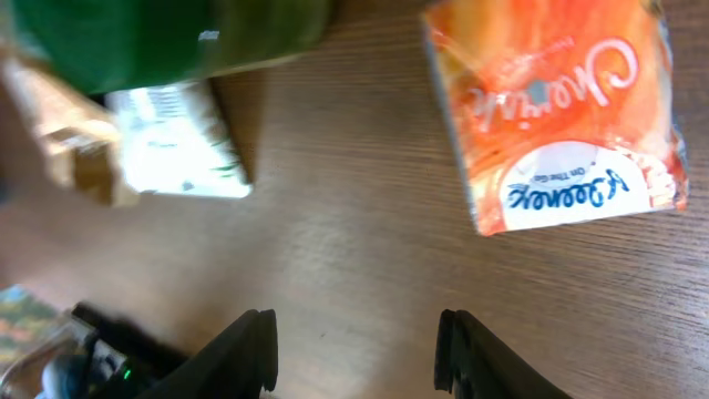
> Relative to the TCP, is the orange packet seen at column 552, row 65 off to the right? Answer in JSON.
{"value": true}
> Looking at this wrist-camera photo, should the end effector go up or down to be pointed right at the orange packet? Answer in JSON.
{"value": "up"}
> Estimate how far from the lens the orange packet is. Give it in mm. Roughly is fine. Answer in JSON.
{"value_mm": 92}
